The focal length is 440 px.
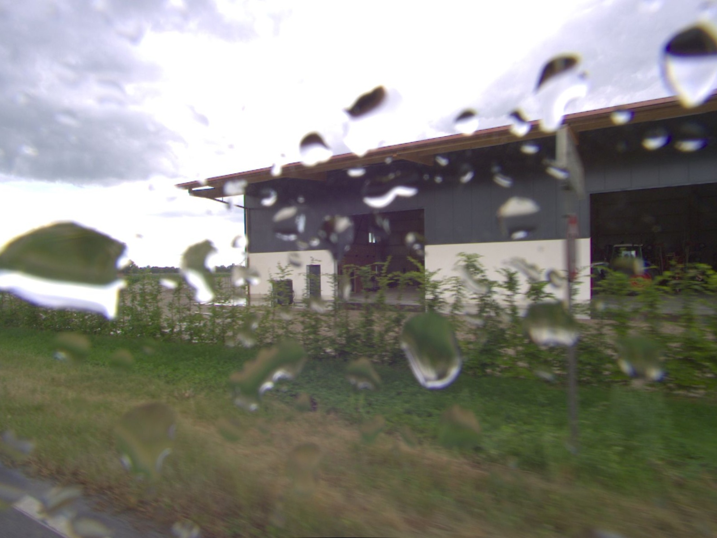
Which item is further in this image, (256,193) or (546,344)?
(256,193)

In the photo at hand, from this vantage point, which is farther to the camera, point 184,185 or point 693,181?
point 184,185

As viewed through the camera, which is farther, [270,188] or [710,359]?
[270,188]

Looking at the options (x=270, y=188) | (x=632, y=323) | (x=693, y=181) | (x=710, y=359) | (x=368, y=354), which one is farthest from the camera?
(x=270, y=188)

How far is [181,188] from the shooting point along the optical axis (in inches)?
1056

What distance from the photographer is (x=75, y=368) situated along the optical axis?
321 inches

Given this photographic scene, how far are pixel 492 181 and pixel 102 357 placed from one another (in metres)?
19.2

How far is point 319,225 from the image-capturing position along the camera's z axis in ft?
91.9

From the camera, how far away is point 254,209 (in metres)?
30.7

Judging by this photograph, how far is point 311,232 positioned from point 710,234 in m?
31.9

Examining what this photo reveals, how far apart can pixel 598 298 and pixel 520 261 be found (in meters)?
16.7

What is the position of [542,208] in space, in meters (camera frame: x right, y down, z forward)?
(8.87, -2.79, 21.69)

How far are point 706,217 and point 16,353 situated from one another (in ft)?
146

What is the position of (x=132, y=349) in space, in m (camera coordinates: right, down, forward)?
(-5.30, 1.81, 10.10)

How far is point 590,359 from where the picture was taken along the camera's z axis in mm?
5871

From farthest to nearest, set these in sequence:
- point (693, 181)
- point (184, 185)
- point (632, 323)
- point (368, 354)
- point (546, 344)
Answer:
1. point (184, 185)
2. point (693, 181)
3. point (368, 354)
4. point (546, 344)
5. point (632, 323)

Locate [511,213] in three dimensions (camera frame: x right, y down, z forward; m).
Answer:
(7.59, -2.65, 22.35)

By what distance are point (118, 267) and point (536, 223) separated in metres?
18.3

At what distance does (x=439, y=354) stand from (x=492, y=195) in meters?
17.3

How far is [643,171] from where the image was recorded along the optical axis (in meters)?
19.7

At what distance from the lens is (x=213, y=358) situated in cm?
881

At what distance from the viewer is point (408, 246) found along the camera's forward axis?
48.7 meters

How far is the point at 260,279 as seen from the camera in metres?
30.5
